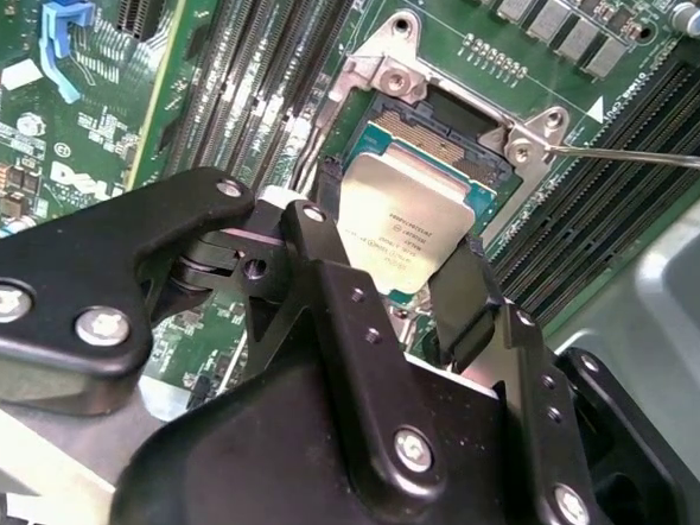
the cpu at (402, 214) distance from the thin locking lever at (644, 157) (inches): 2.6
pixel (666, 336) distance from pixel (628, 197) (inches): 1.9
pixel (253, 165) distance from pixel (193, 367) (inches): 4.4
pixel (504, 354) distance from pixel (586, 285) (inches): 3.7
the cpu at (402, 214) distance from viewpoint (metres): 0.147
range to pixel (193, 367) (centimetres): 22.3
